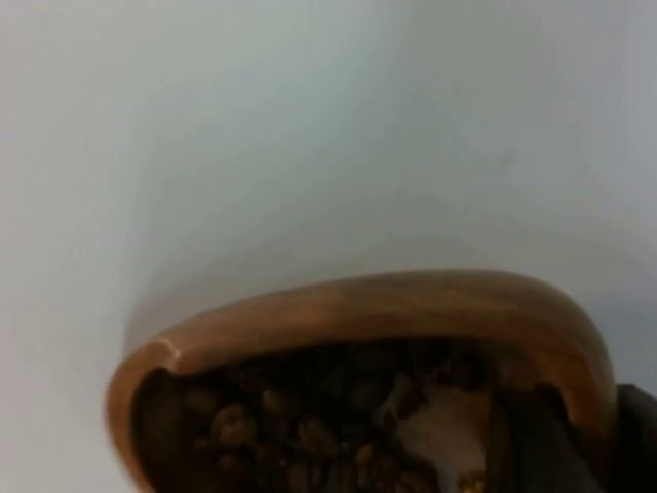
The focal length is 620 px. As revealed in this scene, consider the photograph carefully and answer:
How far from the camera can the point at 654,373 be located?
13.7 centimetres

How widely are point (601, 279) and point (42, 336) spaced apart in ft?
0.393

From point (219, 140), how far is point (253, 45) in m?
0.020

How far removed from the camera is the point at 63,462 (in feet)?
0.463

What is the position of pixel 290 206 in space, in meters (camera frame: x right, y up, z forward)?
(-0.008, 0.012, 0.131)

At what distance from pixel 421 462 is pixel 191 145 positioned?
0.273ft

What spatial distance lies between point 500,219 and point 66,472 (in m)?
0.111

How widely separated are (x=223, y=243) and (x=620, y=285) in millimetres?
84

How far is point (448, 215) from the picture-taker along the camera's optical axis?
131 mm

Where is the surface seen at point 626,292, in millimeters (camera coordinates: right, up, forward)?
(63, -6, 134)

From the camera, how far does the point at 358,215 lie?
131 mm

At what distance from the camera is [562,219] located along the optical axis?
5.16 inches

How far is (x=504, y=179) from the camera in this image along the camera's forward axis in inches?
5.10

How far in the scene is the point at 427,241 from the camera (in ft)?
0.433

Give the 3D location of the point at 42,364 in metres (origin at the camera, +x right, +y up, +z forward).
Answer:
(-0.062, -0.022, 0.137)

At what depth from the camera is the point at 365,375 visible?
0.436 feet

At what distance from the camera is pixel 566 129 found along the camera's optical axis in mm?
128
